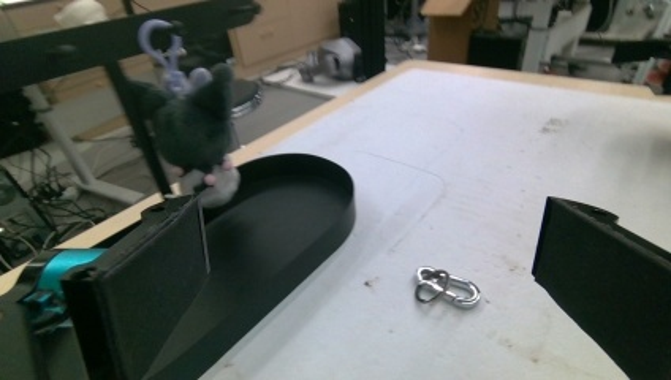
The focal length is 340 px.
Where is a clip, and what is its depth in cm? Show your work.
Location: (437, 281)
Edge pixels: (418, 284), (478, 291)
Span in the image = sqrt((478 - 418)^2 + (291 - 284)^2) = 60 px
Actual span: about 4.3 cm
Depth = focal length * actual span / span in the image = 340 * 4.3 / 60 = 24.4 cm
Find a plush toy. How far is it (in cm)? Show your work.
Location: (187, 114)
Edge pixels: (183, 83), (209, 207)
Span in the image = sqrt((209 - 183)^2 + (207 - 83)^2) = 127 px
Actual span: about 10.7 cm
Depth = focal length * actual span / span in the image = 340 * 10.7 / 127 = 28.6 cm
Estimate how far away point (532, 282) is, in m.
0.26
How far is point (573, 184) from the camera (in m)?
0.34
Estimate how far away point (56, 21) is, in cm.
139.6
